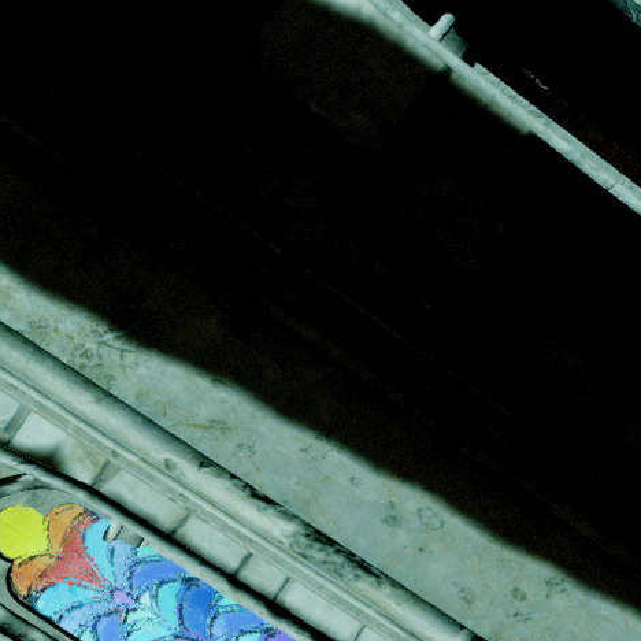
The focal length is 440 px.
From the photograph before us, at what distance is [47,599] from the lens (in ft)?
13.3

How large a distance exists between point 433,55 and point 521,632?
1817 mm

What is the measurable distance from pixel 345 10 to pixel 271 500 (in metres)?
1.53

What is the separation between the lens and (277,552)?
1.41m

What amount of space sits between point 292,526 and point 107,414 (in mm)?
602

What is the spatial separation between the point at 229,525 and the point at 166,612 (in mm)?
4287

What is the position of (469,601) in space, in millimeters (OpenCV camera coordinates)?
(449, 848, 1283)

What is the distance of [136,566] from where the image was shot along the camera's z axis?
198 inches

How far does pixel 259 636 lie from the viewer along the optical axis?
519 cm

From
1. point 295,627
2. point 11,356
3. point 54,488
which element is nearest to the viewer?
point 11,356

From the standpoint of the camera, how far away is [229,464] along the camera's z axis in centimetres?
126

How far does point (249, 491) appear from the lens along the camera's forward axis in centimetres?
125

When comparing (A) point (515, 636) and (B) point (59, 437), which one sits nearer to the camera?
(A) point (515, 636)

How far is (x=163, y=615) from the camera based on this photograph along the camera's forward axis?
183 inches

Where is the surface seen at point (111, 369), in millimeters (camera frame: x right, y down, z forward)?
(-583, 140, 1255)

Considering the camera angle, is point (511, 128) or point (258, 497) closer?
point (258, 497)

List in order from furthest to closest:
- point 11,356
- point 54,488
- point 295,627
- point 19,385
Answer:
point 54,488 > point 295,627 > point 19,385 > point 11,356

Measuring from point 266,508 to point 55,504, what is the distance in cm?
143

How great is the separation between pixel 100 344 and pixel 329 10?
1.24m

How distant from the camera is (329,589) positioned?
145 centimetres

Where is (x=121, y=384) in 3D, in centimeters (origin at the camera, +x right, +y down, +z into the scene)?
(-56, 18, 126)

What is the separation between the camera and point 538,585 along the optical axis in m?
1.29
